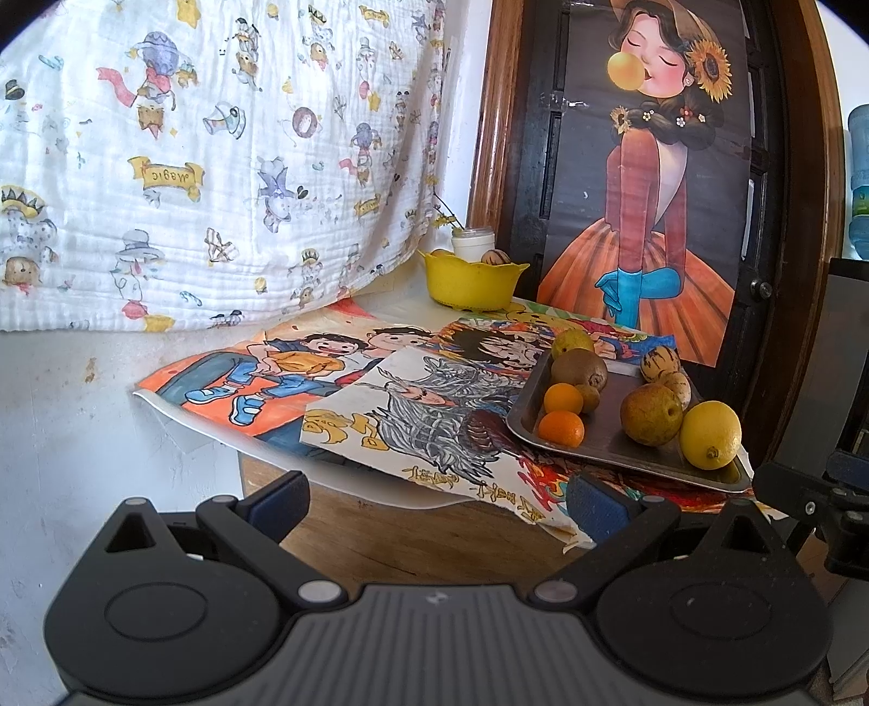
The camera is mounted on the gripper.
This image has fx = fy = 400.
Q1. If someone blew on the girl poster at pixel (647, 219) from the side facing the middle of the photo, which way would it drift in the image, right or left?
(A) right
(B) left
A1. A

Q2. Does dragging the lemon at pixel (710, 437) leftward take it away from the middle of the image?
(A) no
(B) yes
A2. A

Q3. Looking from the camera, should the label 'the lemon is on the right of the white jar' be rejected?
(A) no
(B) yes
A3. A

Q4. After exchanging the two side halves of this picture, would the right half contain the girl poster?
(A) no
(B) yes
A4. A

